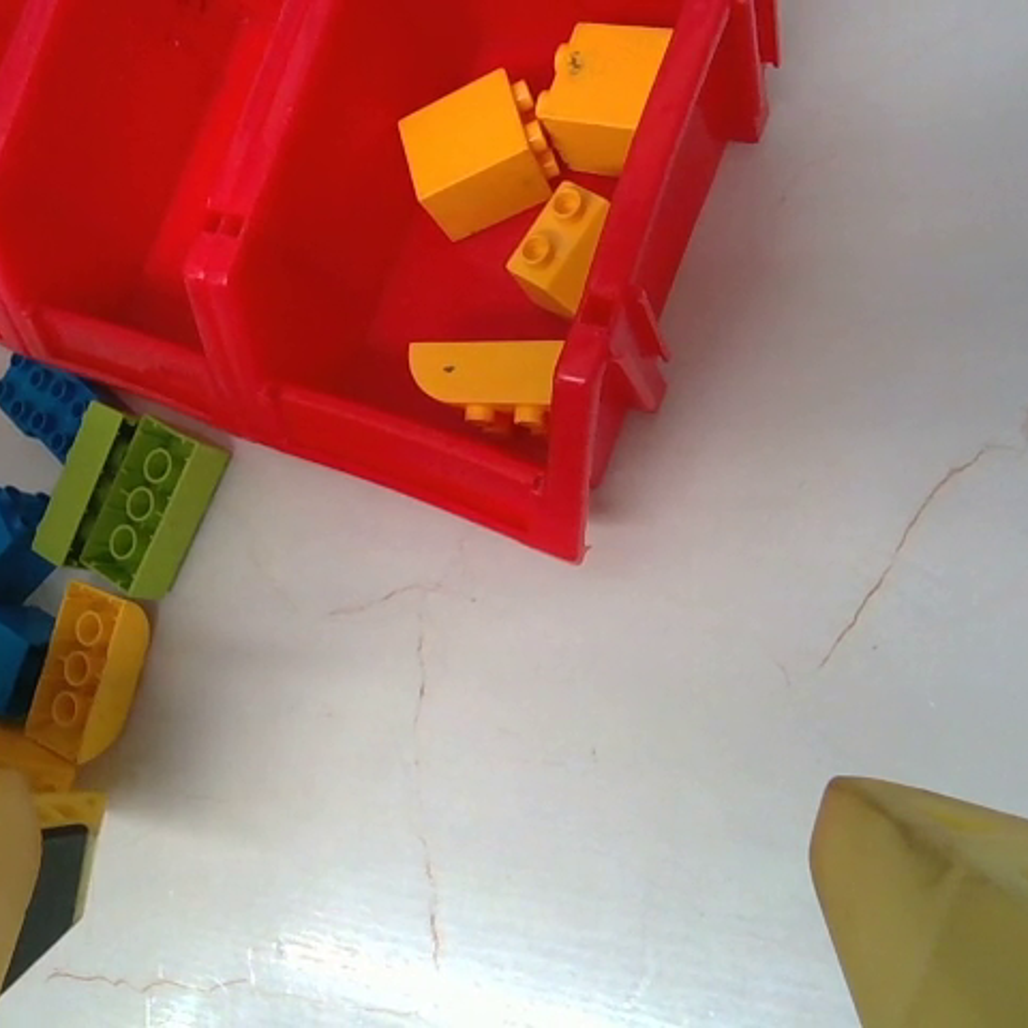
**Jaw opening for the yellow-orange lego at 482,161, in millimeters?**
43 mm

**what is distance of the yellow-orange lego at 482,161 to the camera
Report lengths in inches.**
10.3 in

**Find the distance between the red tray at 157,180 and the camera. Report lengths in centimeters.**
35.3 cm

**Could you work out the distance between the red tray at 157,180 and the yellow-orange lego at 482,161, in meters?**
0.162 m

